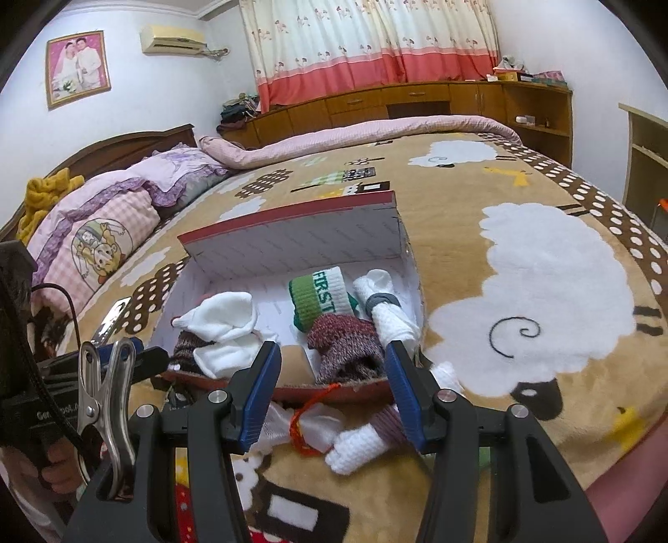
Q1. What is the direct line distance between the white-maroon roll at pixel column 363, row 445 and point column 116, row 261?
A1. 96 centimeters.

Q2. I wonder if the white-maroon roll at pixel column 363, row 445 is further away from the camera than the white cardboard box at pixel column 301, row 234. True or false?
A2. False.

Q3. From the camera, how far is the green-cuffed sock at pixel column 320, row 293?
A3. 23 centimeters.

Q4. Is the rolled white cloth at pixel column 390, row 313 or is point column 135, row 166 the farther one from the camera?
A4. Point column 135, row 166.

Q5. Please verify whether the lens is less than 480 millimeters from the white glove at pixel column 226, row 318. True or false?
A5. True.

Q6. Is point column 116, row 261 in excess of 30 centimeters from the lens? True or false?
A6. True.

